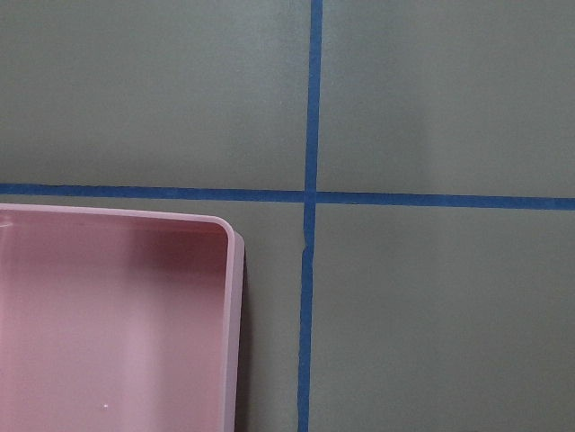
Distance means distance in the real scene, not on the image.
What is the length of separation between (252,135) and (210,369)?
0.20m

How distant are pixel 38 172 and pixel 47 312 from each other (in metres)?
0.12

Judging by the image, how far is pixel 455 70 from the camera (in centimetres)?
35.9

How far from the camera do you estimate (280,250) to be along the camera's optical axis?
360mm

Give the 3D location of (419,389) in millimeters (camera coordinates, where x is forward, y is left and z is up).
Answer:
(349, -110, -147)

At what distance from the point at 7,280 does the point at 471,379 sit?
1.344ft

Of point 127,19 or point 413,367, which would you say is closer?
point 413,367

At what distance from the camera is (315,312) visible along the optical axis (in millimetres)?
356

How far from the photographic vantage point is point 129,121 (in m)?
0.37

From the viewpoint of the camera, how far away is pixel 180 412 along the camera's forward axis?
1.159 feet

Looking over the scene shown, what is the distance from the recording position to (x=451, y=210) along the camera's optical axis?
0.35 m

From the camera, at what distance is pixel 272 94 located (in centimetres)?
36.6

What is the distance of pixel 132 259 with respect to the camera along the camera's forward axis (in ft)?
1.19

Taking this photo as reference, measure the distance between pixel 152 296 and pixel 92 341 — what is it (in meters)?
0.07

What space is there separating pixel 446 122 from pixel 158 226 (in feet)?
0.86

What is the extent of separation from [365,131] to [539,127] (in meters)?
0.15

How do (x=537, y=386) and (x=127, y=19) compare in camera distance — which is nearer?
(x=537, y=386)

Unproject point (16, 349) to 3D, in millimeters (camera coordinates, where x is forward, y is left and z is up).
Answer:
(363, 238, -118)

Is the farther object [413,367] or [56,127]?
[56,127]

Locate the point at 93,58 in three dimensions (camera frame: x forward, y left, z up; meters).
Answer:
(0.374, 0.176, 0.141)

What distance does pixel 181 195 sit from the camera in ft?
1.20
